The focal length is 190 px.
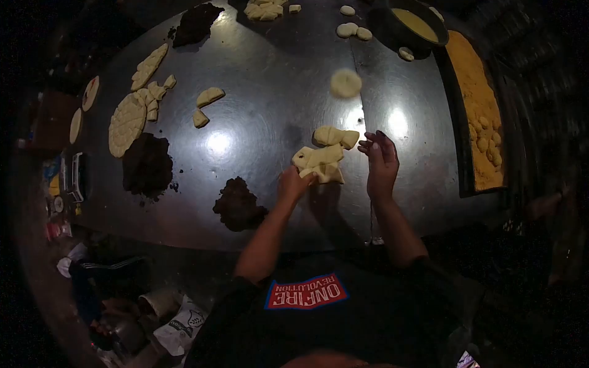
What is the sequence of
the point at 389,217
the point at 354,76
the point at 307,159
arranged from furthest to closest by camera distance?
the point at 307,159 > the point at 389,217 > the point at 354,76

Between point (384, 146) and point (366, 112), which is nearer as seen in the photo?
point (384, 146)

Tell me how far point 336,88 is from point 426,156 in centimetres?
44.6

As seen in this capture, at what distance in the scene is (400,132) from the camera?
1.786 ft

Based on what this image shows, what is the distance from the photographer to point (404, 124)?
0.541 m

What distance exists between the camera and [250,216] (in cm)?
58.7

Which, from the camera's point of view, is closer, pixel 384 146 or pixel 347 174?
pixel 384 146

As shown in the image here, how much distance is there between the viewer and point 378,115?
21.79 inches

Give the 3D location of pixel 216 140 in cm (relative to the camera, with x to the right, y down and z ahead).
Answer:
(-26.1, -14.4, 58.8)

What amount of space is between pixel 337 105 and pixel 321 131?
110 millimetres

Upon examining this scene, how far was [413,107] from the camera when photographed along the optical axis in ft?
1.755

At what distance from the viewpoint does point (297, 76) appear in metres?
0.579

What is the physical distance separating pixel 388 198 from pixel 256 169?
1.290 ft

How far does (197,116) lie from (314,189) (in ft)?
1.577

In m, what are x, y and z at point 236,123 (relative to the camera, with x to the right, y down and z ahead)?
(-0.193, -0.199, 0.590)

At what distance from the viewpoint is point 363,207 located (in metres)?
0.574

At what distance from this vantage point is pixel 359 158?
57.2cm

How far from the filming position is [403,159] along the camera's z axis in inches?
21.41

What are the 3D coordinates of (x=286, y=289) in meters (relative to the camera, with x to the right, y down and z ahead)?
(-0.016, 0.197, 0.314)

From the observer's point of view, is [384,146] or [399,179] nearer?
[384,146]

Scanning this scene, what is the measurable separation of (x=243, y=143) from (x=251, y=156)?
53mm

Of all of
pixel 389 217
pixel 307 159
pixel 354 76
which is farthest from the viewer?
pixel 307 159

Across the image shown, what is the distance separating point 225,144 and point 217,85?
24.3cm
